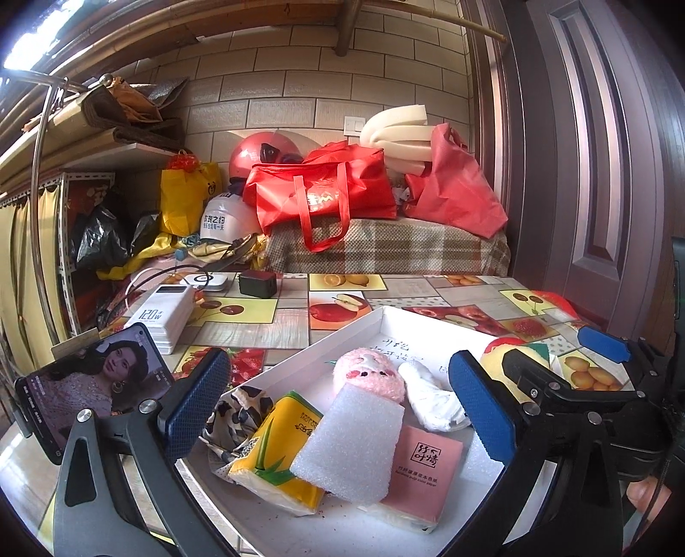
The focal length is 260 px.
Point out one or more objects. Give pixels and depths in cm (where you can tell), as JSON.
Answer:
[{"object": "phone", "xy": [89, 385]}, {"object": "pink plush", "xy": [367, 379], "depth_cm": 19.7}, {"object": "white tray", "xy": [343, 335], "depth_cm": 28.3}, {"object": "white foam slab", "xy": [351, 446], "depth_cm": 12.3}, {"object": "yellow tissue pack", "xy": [278, 457], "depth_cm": 11.7}, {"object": "door", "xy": [599, 171]}]

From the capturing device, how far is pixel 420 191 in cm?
76.7

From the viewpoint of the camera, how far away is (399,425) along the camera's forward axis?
152 mm

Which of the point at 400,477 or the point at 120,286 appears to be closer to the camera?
the point at 400,477

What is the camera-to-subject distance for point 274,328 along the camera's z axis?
0.354 meters

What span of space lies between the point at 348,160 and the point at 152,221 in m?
0.637

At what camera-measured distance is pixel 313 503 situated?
0.349 ft

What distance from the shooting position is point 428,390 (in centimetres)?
19.5

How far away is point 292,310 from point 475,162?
0.689 m

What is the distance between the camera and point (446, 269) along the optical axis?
2.295ft

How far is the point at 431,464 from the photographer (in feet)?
0.420

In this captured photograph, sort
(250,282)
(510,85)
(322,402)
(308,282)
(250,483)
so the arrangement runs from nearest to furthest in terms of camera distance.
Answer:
1. (250,483)
2. (322,402)
3. (250,282)
4. (308,282)
5. (510,85)

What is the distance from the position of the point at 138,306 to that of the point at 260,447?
37.9cm

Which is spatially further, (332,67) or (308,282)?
(332,67)

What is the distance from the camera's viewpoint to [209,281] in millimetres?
464

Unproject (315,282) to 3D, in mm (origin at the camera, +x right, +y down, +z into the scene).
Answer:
(-48, 3, 534)

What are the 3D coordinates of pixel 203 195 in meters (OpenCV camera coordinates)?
(-0.435, -0.272, 0.736)

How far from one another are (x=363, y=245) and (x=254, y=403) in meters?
0.581
